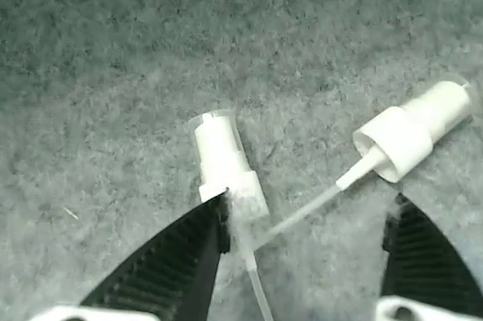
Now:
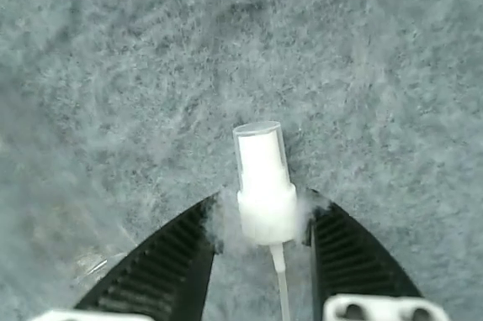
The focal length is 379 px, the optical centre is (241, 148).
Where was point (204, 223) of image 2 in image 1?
moved
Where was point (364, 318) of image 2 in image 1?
on the gripper
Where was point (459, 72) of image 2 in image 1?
out of view
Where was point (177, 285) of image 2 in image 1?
on the gripper
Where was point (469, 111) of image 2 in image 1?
out of view
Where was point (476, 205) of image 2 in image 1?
out of view
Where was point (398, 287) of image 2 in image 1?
on the gripper
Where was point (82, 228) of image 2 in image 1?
out of view
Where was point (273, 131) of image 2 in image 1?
moved
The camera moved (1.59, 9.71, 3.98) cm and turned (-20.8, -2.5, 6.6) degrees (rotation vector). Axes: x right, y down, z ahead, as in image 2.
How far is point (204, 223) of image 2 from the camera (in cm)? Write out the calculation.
Same point in image 1: it moved, so can't triangulate
Estimated depth ≈ 11.7 cm
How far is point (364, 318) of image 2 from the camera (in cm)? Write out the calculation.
Same point in image 1: it moves with the camera, so can't triangulate
Estimated depth ≈ 7.5 cm
